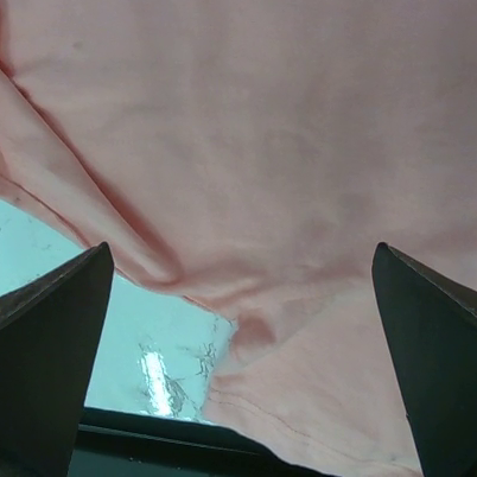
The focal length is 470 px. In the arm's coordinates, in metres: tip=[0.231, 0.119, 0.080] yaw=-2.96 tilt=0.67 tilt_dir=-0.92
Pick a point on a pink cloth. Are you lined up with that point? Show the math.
Pink cloth: pixel (240, 96)
Going straight down, the gripper lands at: (292, 200)
Gap right in the picture ~ -0.024 m
Gap up in the picture ~ 0.046 m
Picture right, in the arm's axes = (cos(yaw), sin(yaw)) = (cos(-2.96), sin(-2.96)) = (-0.984, -0.181)
Picture up, in the arm's axes = (-sin(yaw), cos(yaw)) = (0.181, -0.984)
Move = gap right * picture right + gap up * picture up = -0.024 * (-0.984, -0.181) + 0.046 * (0.181, -0.984) = (0.032, -0.041) m
Goal = tip + move = (0.231, 0.119) + (0.032, -0.041) = (0.263, 0.078) m
Length of the move = sqrt(0.032**2 + (-0.041)**2) = 0.052 m
Lined up (within 0.02 m)? 0.052 >= 0.02, so no
